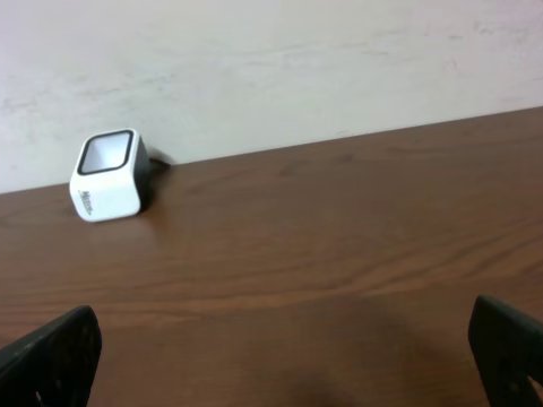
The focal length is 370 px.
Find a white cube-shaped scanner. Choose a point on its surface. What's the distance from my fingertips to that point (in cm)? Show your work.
Where the fingertips would meet: pixel (275, 336), depth: about 9.5 cm
White cube-shaped scanner: pixel (112, 173), depth: about 47.0 cm
Forward = object depth - fingertip depth = 47.0 - 9.5 = 37.5 cm
Right of the fingertips: about -21.0 cm
Down from the fingertips: about -7.1 cm
Straight-line distance = sqrt(forward^2 + right^2 + down^2) = sqrt(37.5^2 + (-21.0)^2 + (-7.1)^2) = 43.6 cm
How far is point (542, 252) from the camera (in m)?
0.321
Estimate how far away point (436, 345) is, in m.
0.263
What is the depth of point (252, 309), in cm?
32.3
